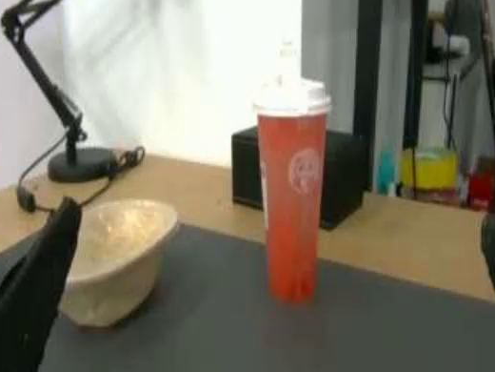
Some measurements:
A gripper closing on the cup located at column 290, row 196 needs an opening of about 7.0cm.
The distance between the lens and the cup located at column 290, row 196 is 51.2cm.
